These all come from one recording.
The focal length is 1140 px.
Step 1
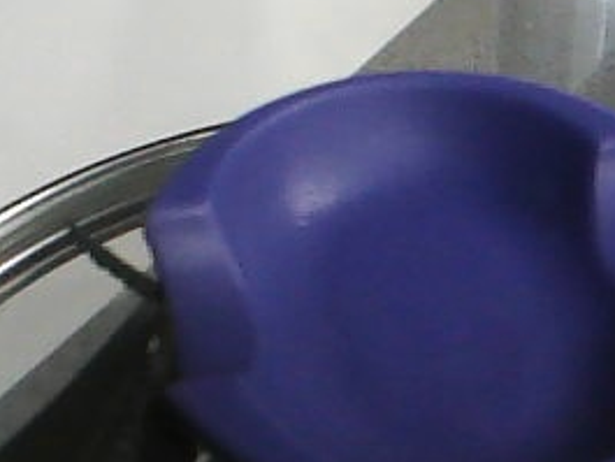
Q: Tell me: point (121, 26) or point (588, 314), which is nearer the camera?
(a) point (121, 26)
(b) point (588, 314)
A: (b)
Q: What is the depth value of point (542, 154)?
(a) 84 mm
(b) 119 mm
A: (b)
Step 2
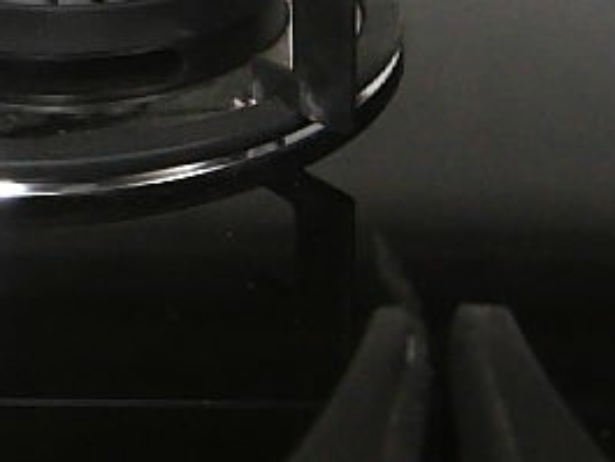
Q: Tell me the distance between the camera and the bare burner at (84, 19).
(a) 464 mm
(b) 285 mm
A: (b)
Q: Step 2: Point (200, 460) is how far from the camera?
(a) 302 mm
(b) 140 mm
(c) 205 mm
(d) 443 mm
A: (c)
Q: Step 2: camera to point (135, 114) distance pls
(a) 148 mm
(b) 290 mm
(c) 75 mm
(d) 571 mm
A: (b)
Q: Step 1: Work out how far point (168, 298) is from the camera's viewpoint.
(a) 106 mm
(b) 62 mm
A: (a)
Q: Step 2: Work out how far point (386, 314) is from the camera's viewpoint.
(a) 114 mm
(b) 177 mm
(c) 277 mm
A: (a)
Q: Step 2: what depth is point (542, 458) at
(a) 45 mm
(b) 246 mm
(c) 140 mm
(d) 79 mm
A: (d)
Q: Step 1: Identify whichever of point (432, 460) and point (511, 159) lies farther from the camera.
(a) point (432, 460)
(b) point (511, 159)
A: (b)
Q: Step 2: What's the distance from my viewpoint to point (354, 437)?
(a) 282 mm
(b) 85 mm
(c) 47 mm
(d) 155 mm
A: (b)
